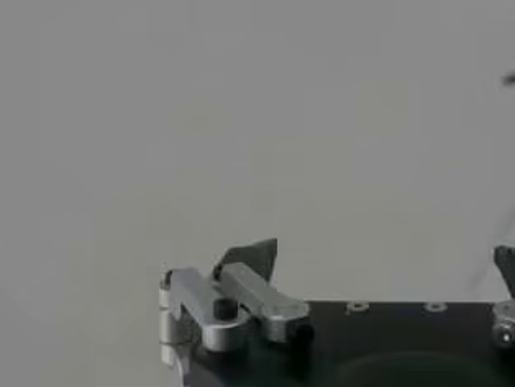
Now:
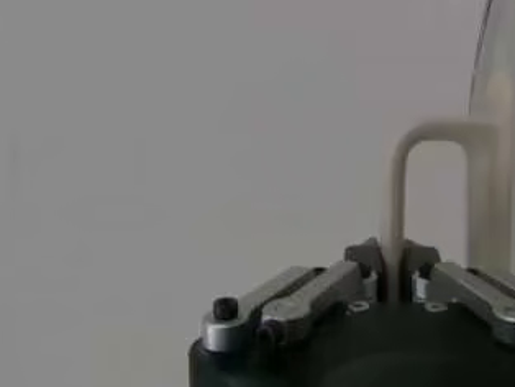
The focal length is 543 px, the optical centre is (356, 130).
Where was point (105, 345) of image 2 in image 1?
[111, 44]
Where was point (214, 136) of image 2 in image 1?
out of view
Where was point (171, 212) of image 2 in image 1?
out of view
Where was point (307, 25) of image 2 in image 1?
out of view
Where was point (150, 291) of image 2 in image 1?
[165, 17]
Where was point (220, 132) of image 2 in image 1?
out of view
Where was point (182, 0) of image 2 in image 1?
out of view
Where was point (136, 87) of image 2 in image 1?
out of view
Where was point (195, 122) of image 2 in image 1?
out of view
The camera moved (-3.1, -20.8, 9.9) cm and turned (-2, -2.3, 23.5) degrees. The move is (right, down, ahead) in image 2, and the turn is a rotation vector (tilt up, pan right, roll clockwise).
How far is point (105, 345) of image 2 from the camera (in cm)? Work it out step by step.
Match in image 1: (111, 44)
Lens distortion: small
Corrected for the turn = (111, 44) rotated by (2, 2.3, -23.5) degrees = (118, 126)
Disparity in y = 126 - 345 = -219 px
Pixels from centre = 126 - 130 = -4 px
Depth = (focal length × move down - pixels from centre × move ahead) / disparity = (543 × (-20.8) - (-4) × 9.9) / (-219) = (-11294.4 - (-39.6)) / (-219) = -11254.8 / (-219) = 51.4 cm
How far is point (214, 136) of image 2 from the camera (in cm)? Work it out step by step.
Match in image 1: out of view, so can't triangulate
Depth ≈ 50.3 cm
